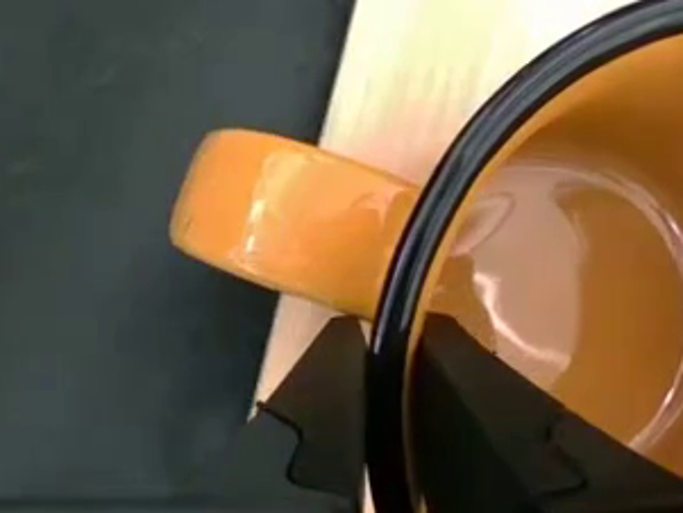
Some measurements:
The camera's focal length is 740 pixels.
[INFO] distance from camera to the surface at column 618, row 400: 15.5 cm.
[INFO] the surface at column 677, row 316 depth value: 15.4 cm.
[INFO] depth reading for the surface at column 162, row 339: 22.4 cm.
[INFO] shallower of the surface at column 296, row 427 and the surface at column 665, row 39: The surface at column 296, row 427.
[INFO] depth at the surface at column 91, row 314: 22.2 cm.
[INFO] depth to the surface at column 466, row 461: 7.4 cm.
